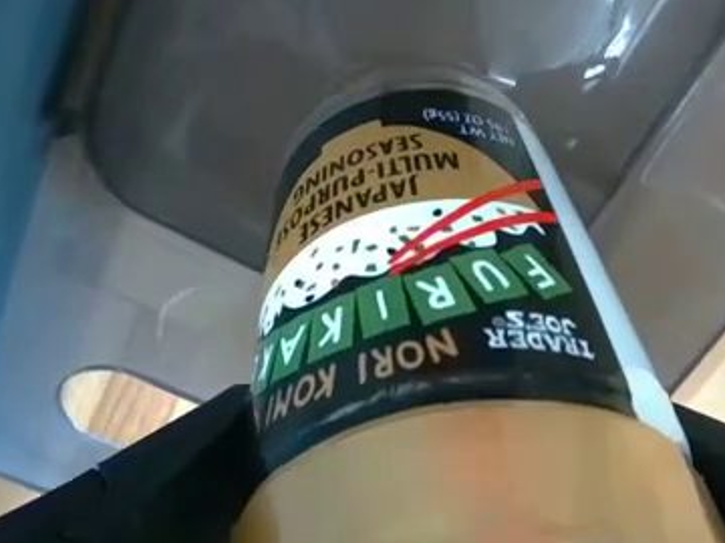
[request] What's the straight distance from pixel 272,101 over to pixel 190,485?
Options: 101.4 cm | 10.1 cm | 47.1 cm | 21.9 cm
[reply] 10.1 cm
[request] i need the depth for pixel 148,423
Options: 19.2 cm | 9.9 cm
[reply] 19.2 cm
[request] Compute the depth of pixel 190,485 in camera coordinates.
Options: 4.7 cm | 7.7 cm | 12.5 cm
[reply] 7.7 cm
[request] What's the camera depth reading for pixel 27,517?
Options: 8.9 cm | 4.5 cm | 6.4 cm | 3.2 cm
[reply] 6.4 cm
